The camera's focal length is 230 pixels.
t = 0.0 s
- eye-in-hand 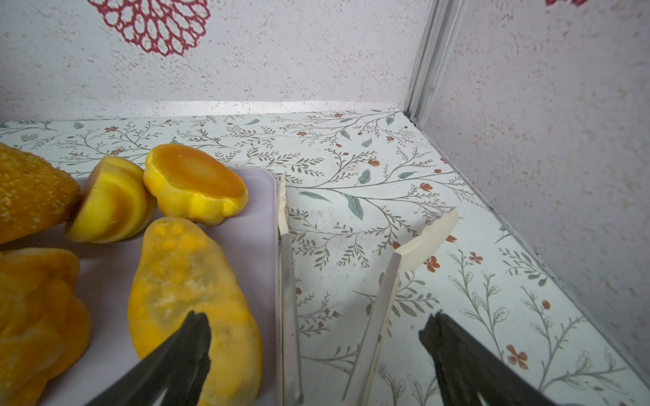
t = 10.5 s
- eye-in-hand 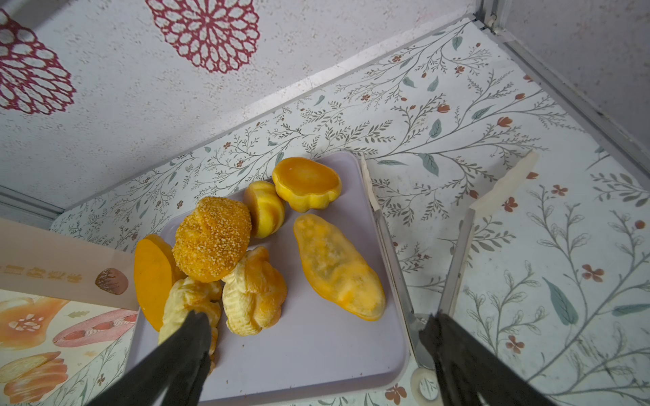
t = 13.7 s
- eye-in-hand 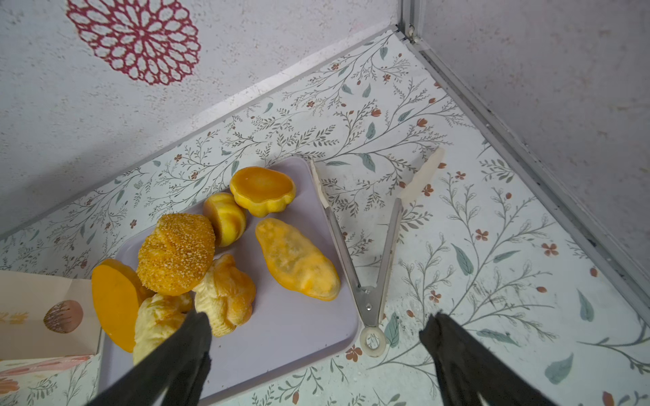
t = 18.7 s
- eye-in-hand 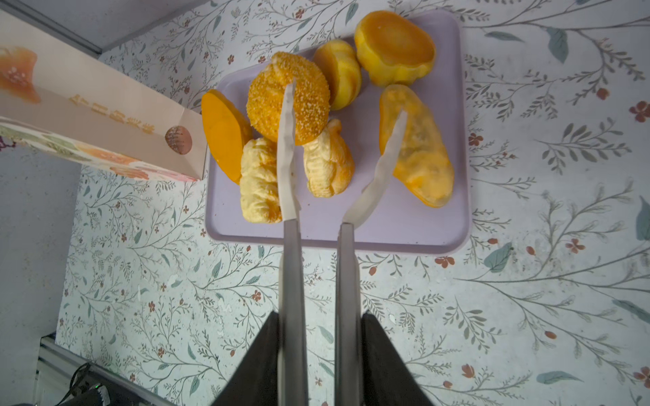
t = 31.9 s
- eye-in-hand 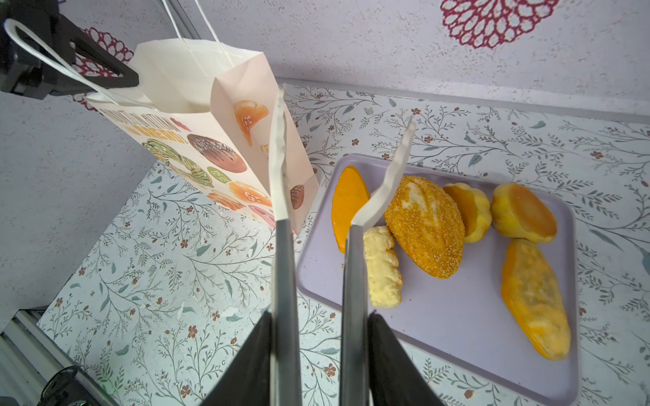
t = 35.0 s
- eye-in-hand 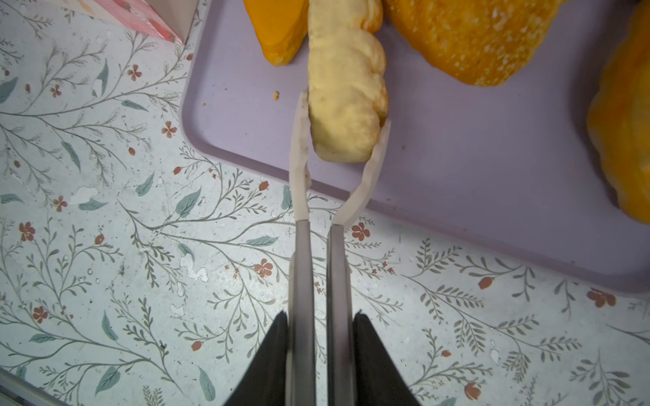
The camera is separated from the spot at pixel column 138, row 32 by 21.3 cm.
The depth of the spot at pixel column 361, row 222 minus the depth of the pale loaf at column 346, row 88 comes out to 5.9 cm.
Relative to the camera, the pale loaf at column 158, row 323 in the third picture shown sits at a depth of 27.9 cm.
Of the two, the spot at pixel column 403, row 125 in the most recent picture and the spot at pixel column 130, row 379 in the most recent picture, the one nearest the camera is the spot at pixel column 403, row 125 in the most recent picture.
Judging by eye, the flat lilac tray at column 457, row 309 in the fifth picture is 32.6 cm from the camera.
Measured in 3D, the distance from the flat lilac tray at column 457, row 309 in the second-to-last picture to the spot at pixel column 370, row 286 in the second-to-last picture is 13.3 cm.
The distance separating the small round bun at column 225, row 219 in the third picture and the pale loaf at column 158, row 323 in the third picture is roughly 14.1 cm.
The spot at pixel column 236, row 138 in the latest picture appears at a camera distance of 19.8 cm.
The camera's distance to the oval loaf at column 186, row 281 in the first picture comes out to 14.4 cm.
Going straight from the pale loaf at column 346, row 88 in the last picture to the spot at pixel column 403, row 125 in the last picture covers 7.3 cm.
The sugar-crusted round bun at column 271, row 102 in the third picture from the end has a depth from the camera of 23.0 cm.
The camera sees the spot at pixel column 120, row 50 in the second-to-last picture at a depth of 54.7 cm.
